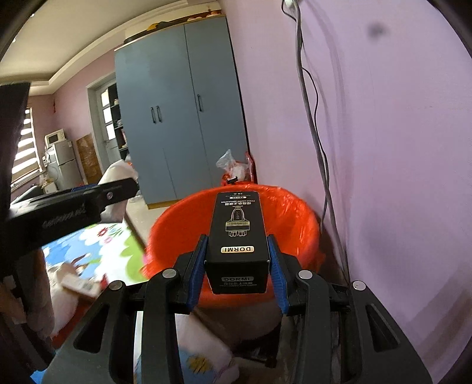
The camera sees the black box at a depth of 11.8 cm.
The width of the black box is 3.7 cm.
